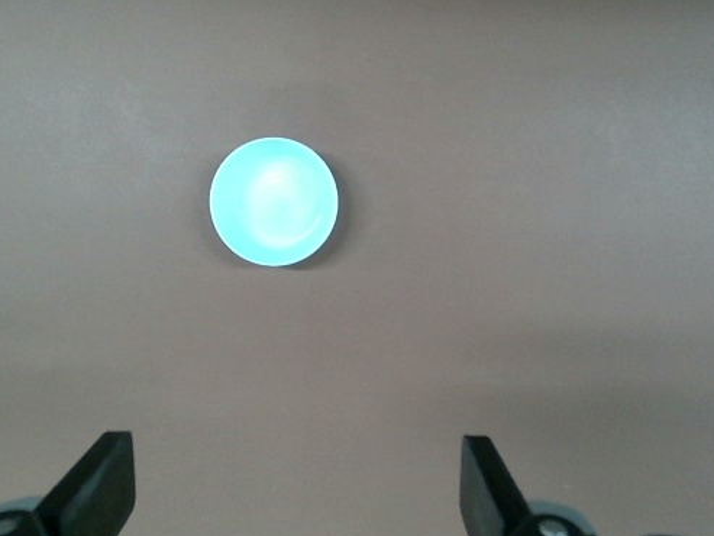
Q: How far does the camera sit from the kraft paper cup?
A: This image doesn't seem to have a kraft paper cup in it.
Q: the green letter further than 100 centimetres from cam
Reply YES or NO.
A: This photo doesn't show any green letter.
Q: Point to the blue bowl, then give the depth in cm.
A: (277, 202), 55.8 centimetres
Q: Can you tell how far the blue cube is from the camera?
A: I can't tell, because I don't see any blue cube.
